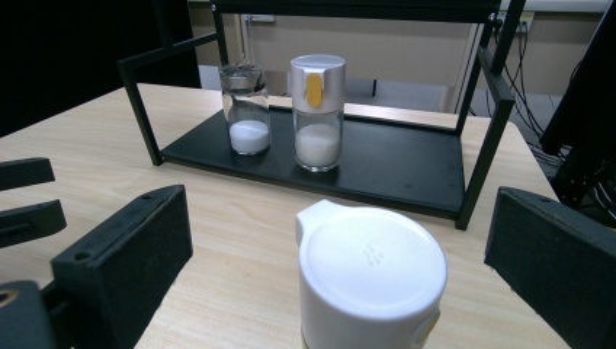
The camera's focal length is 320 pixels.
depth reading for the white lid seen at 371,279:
11.9 cm.
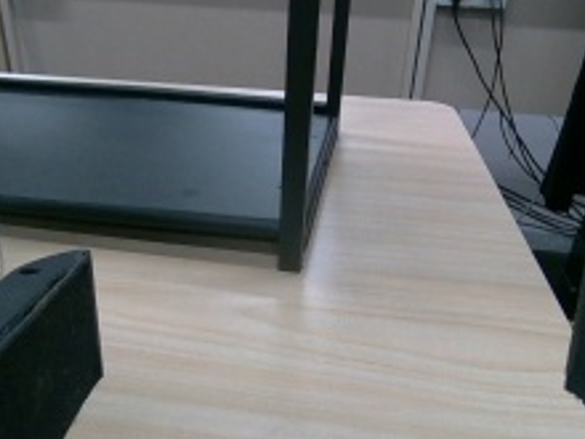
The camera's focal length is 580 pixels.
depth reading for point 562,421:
18.0 cm.
